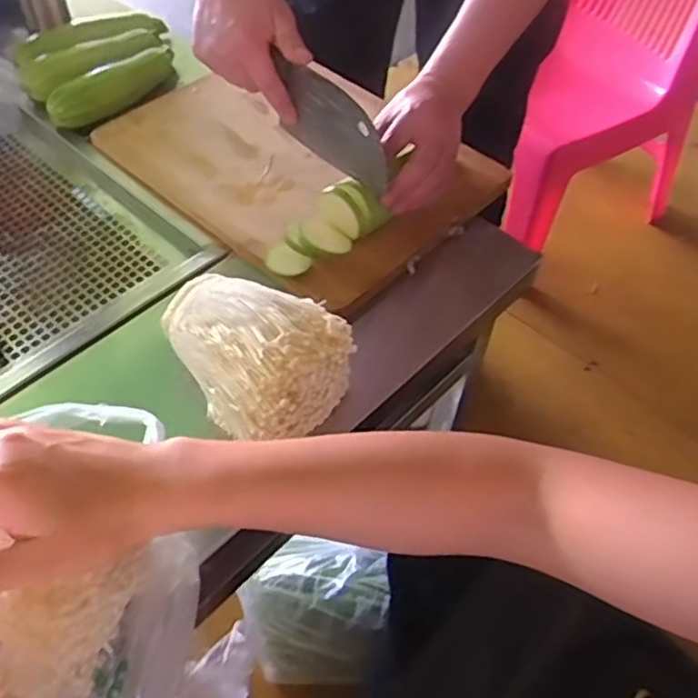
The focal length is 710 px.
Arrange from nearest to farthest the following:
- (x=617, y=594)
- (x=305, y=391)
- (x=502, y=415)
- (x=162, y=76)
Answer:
(x=617, y=594) → (x=305, y=391) → (x=162, y=76) → (x=502, y=415)

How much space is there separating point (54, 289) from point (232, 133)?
11.10 inches

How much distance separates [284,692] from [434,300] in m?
0.62

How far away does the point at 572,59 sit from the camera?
1.45 meters

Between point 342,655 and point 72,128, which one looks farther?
point 342,655

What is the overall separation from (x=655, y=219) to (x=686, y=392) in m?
0.54

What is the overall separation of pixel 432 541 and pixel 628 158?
5.275 feet

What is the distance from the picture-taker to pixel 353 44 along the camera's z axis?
108.1 centimetres

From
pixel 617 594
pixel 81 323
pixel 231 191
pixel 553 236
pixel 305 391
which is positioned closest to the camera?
pixel 617 594

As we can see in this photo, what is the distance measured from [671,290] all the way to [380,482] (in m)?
1.46

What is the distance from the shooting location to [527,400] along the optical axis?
141.3 cm

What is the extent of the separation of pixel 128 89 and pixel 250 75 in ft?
0.91

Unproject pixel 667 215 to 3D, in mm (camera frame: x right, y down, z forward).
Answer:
(796, -333, 1784)

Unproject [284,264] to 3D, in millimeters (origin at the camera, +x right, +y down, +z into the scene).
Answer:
(-65, -84, 712)

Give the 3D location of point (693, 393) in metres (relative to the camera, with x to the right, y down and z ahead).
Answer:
(0.691, 0.090, 1.430)

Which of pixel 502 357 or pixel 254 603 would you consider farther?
pixel 502 357

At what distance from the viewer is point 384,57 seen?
1.09m

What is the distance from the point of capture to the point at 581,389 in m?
1.43

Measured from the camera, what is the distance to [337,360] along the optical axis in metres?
0.61

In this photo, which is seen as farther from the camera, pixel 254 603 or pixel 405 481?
pixel 254 603

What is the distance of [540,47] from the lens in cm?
99.5

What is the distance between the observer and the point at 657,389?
1441 mm

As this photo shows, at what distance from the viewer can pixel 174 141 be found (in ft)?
2.75
